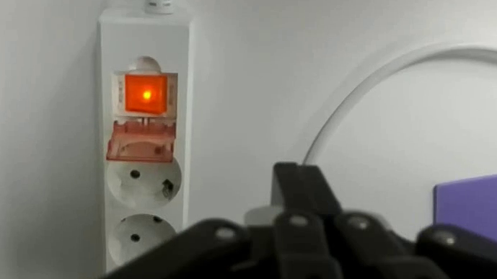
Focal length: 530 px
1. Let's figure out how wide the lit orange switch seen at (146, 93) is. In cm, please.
2.3 centimeters
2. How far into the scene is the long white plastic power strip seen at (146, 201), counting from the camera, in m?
0.302 meters
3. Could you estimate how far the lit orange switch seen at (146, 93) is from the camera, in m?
0.277 meters
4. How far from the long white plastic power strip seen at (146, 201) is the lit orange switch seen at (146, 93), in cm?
6.5 centimeters
